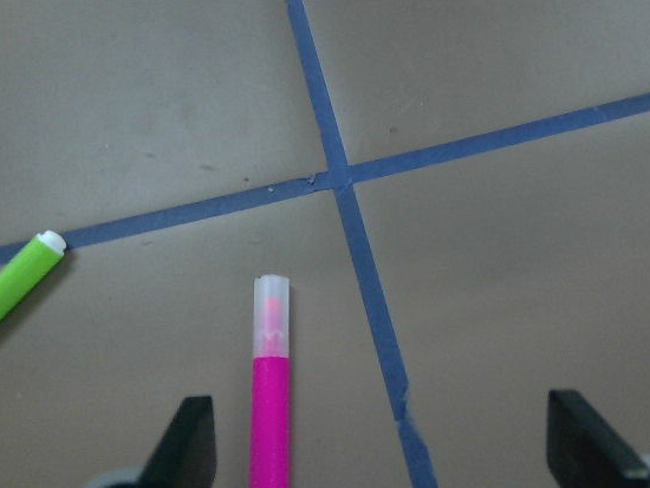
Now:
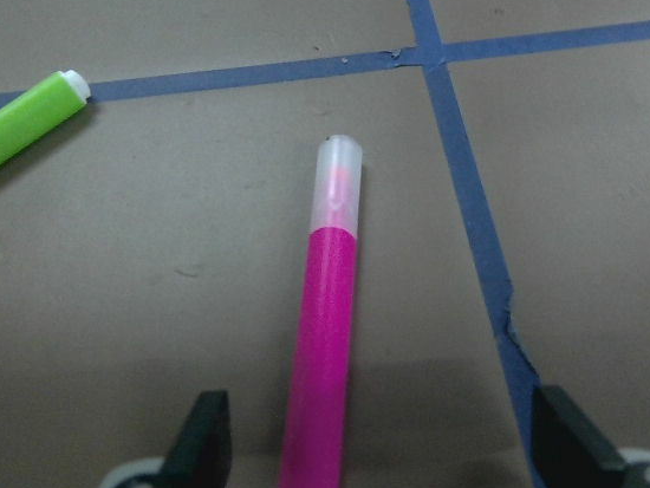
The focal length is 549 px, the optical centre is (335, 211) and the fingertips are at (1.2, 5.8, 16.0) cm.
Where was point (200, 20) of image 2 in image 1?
[146, 160]
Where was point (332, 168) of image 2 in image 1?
[265, 302]
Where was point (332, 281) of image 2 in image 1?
[272, 401]
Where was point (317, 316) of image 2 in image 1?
[262, 431]
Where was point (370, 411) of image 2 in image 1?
out of view
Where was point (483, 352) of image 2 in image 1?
[388, 436]
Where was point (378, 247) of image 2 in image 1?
[307, 358]
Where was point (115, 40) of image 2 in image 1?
[78, 186]
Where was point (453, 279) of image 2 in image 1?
[364, 379]
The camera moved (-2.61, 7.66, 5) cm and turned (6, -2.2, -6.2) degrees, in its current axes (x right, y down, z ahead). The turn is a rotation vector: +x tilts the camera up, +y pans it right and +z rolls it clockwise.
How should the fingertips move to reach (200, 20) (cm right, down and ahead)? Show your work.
In image 1: (146, 160)
Lens distortion: small
With the camera's turn undone = (146, 160) rotated by (-6, 2.2, 6.2) degrees = (174, 199)
Parallax in y = 199 - 20 = 179 px
Pixels from centre = 199 - 211 = -12 px
Depth = (focal length * move down - pixels from centre * move ahead) / parallax = (549 * 7.66 - (-12) * 5) / 179 = (4205.34 - (-60)) / 179 = 4265.34 / 179 = 23.8 cm
Right of the camera = (x - centre x) * depth / focal length = (200 - 335) * 23.8 / 549 = -5.9 cm
Down from the camera = (y - centre y) * depth / focal length = (20 - 211) * 23.8 / 549 = -8.3 cm
Offset = (right, down, depth) - fingertips = (-5.9, -8.3, 23.8) - (1.2, 5.8, 16.0) = (-7.1, -14.1, 7.8) cm
Would closing now pinch that exact spot? no
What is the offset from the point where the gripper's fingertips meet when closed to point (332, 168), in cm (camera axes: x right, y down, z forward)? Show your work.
In image 1: (265, 302)
Lens distortion: small
With the camera's turn undone = (265, 302) rotated by (-6, 2.2, 6.2) degrees = (272, 354)
Parallax in y = 354 - 168 = 186 px
Pixels from centre = 354 - 211 = 143 px
Depth = (focal length * move down - pixels from centre * move ahead) / parallax = (549 * 7.66 - 143 * 5) / 186 = (4205.34 - 715) / 186 = 3490.34 / 186 = 18.8 cm
Right of the camera = (x - centre x) * depth / focal length = (332 - 335) * 18.8 / 549 = -0.1 cm
Down from the camera = (y - centre y) * depth / focal length = (168 - 211) * 18.8 / 549 = -1.5 cm
Offset = (right, down, depth) - fingertips = (-0.1, -1.5, 18.8) - (1.2, 5.8, 16.0) = (-1.3, -7.3, 2.8) cm
Would closing now pinch that exact spot? no
